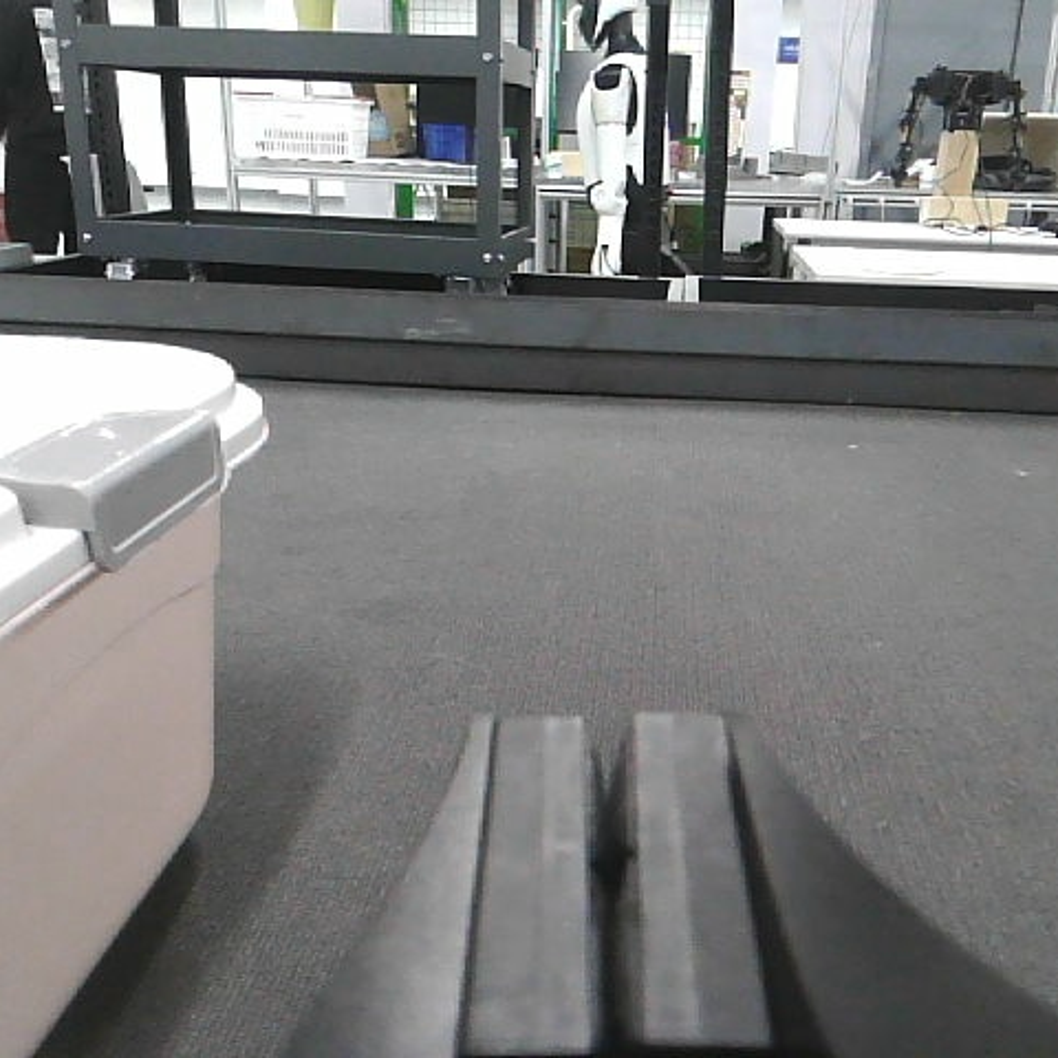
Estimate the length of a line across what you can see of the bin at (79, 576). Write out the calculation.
True span ≈ 19.6 cm
Edge pixels: (79, 340), (79, 988)
Apparent span = 988 - 340 = 648 px
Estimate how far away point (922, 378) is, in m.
0.922
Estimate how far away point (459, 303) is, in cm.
91.5
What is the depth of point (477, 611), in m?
0.537
